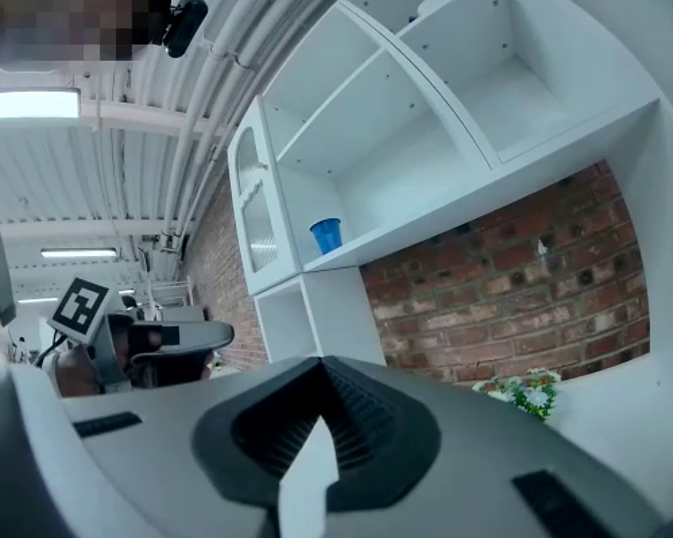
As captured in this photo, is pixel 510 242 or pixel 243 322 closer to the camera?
pixel 510 242

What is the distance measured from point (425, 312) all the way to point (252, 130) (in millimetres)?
849

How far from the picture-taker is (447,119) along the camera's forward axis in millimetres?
230

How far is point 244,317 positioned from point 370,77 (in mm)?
1579

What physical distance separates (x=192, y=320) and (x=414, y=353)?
2.45 meters

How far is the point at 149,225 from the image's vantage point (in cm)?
233.7

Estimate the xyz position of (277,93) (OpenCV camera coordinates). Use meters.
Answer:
(-0.200, -0.610, 0.551)

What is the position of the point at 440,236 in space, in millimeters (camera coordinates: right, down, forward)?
(295, -89, 544)

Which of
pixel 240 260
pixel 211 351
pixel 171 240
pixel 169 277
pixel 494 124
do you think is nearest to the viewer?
pixel 211 351

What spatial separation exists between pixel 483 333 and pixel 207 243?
8.153 feet

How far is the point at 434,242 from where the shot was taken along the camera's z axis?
1.824 feet

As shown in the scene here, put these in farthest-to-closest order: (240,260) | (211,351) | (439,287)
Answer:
(240,260), (439,287), (211,351)

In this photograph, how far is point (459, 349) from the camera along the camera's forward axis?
1.737ft

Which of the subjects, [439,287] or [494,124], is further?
[439,287]

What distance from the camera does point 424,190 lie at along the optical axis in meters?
0.49

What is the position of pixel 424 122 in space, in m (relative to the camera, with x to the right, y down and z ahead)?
(0.244, -0.393, 0.455)

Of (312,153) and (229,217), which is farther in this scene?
(229,217)

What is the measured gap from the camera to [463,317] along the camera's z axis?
20.48 inches

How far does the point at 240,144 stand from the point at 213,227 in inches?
58.61

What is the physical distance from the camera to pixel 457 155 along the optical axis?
42.1 cm

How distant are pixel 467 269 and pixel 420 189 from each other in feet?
0.81

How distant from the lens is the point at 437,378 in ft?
1.88

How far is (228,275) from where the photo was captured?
1.62 meters
